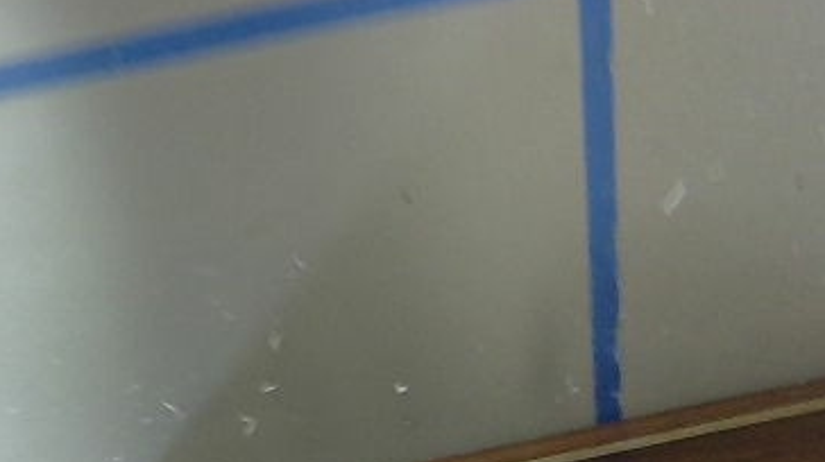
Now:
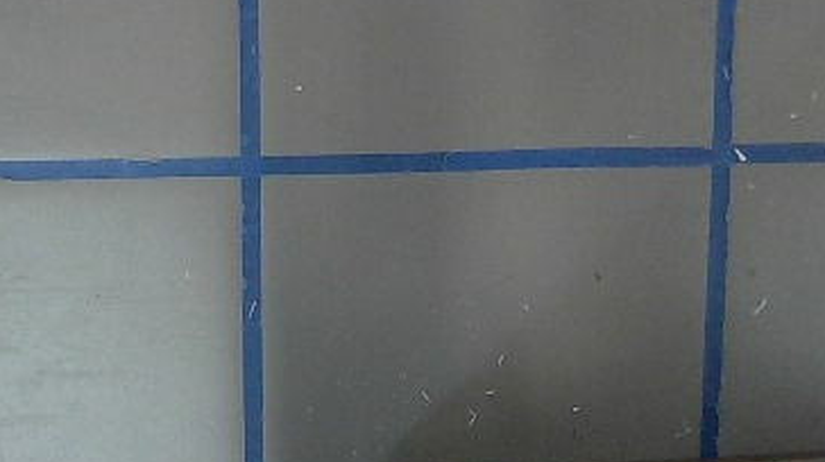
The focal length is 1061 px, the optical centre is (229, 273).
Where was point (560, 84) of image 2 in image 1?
out of view
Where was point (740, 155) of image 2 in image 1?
out of view
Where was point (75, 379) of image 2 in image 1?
out of view
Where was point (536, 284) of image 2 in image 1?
[308, 225]
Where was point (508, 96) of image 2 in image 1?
out of view
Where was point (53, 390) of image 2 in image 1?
out of view
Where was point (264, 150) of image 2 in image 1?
out of view
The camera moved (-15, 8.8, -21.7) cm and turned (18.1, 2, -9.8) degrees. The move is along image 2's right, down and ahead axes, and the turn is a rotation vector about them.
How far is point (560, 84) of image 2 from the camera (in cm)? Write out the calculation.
Match in image 1: out of view, so can't triangulate
Depth ≈ 53.3 cm
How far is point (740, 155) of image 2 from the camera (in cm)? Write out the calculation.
Match in image 1: out of view, so can't triangulate
Depth ≈ 53.8 cm
